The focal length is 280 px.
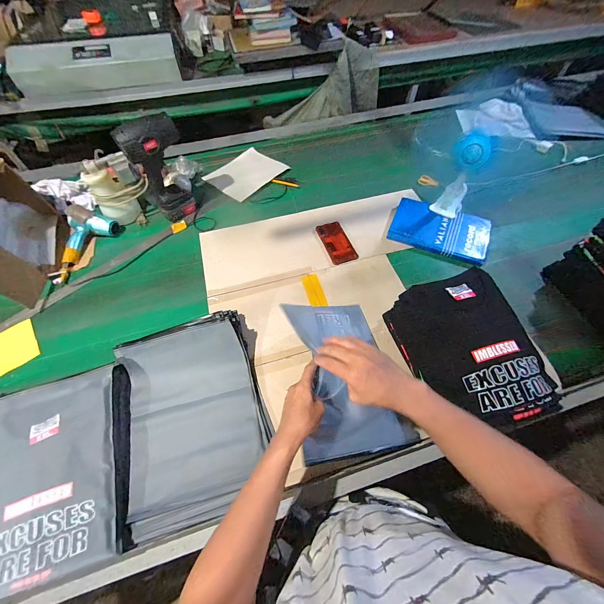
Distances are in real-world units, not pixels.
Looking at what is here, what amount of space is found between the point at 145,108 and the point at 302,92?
3.030 feet

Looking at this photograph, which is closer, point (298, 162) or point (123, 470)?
point (123, 470)

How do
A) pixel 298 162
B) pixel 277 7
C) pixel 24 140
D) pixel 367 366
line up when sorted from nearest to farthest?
pixel 367 366 < pixel 298 162 < pixel 277 7 < pixel 24 140

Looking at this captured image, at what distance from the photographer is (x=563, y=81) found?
1.35 metres

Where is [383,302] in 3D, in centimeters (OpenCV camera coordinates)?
(21.7, 0.1, 73.8)

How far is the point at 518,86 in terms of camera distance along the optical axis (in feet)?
4.03

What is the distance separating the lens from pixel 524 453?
0.36m

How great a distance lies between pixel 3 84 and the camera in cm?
136.7

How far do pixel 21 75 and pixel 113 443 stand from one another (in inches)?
74.92

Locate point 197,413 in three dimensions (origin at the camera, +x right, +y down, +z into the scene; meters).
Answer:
(-0.226, 0.241, 0.594)

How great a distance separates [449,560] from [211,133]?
6.999 feet

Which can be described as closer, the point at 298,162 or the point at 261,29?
the point at 298,162

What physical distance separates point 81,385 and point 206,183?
763 mm

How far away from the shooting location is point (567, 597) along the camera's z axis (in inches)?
8.01

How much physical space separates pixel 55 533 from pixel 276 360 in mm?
477

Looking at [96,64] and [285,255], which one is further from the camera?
[96,64]

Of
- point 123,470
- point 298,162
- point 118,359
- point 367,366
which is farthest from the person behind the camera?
point 298,162

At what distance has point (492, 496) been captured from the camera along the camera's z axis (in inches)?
14.24

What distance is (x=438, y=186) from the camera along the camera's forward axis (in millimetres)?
958

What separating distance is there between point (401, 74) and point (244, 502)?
6.929 feet

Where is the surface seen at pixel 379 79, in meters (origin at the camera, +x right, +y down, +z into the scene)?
(0.472, -1.344, 1.665)

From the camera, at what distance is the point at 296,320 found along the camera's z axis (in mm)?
574

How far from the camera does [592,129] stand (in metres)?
1.20
